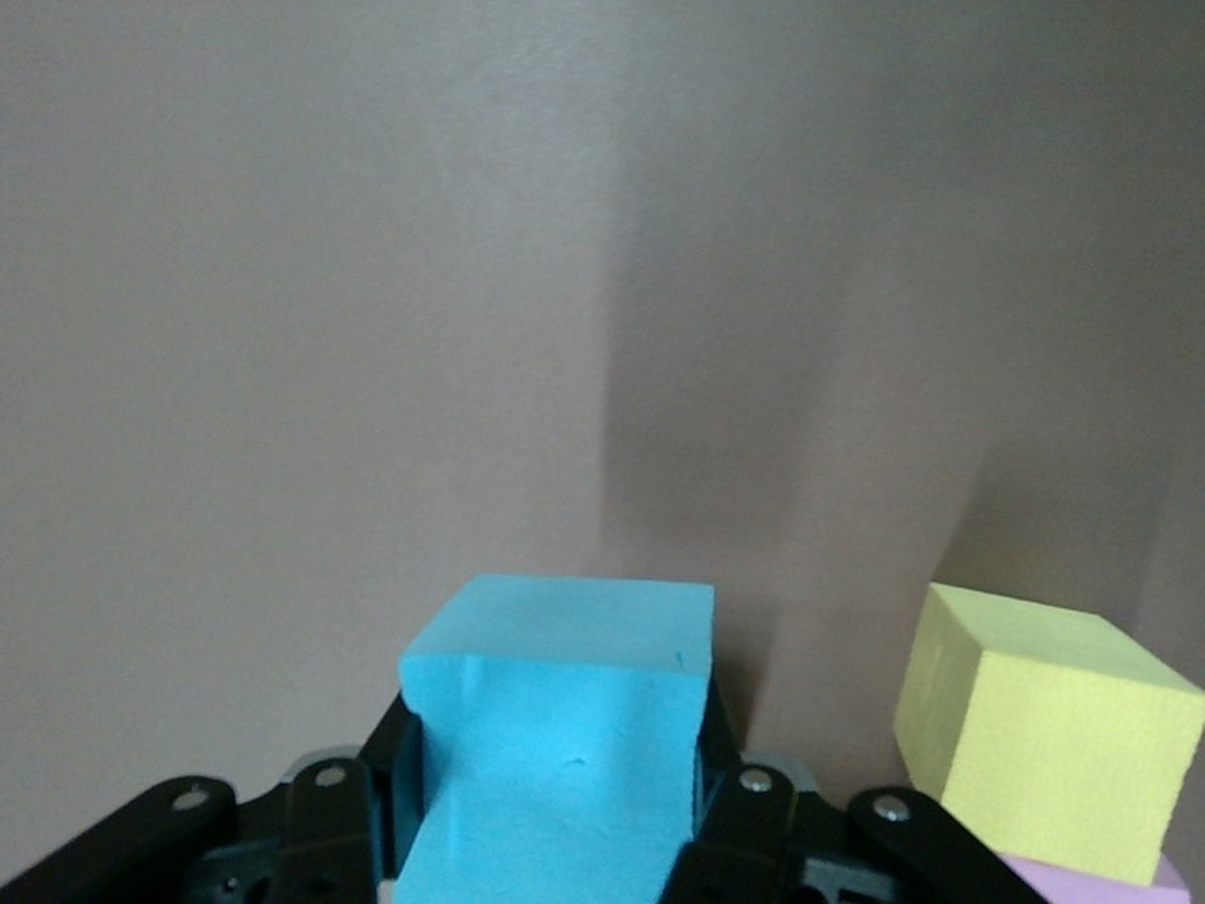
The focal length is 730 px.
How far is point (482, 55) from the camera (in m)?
0.25
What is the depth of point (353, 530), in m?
0.28
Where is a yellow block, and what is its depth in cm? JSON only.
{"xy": [1045, 724], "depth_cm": 20.6}
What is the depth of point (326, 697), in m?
0.29
